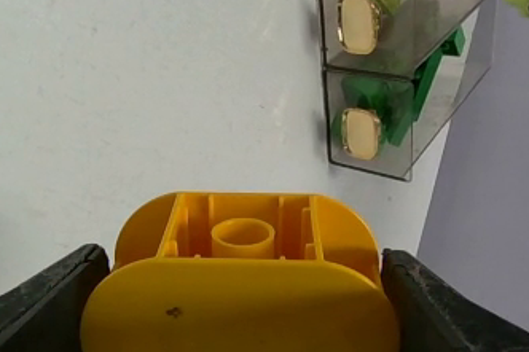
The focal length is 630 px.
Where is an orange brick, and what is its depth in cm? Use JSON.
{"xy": [239, 338], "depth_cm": 11.7}
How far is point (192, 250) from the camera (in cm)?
14.5
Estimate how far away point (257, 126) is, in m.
0.390
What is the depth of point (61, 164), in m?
0.269
